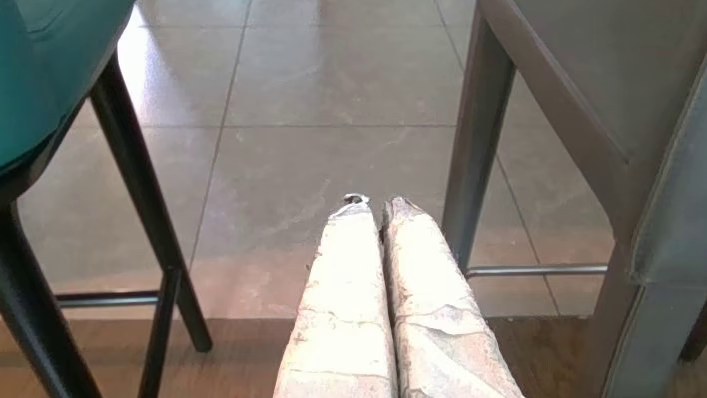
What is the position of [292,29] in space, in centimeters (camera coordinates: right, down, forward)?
(-18.4, -50.2, 196.4)

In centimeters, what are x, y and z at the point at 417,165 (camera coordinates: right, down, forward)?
(13.7, -6.9, 139.8)

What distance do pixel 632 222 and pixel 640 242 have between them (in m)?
0.011

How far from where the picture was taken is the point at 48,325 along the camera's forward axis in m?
0.448

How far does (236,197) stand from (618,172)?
1.012 meters

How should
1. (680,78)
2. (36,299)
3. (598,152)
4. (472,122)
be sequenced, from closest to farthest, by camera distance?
1. (680,78)
2. (598,152)
3. (36,299)
4. (472,122)

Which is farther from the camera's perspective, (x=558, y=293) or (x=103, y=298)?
(x=558, y=293)

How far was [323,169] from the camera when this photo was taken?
54.06 inches

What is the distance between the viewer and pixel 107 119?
0.653 metres

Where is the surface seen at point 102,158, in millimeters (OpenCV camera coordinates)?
(-543, -87, 1378)

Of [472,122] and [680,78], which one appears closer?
[680,78]

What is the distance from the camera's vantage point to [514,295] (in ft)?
3.559

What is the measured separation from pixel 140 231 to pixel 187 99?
0.517 meters

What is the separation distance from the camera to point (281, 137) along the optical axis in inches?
57.96

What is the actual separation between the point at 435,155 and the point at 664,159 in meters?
1.137

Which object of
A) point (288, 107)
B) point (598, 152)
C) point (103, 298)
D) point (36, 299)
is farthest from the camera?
point (288, 107)

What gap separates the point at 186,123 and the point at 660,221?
1.329 m

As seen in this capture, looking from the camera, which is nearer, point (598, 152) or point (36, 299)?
point (598, 152)

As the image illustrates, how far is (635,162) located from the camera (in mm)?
326

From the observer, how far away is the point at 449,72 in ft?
5.801

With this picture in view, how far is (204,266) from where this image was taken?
111.9cm

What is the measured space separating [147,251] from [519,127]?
2.925 feet

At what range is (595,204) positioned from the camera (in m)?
1.304
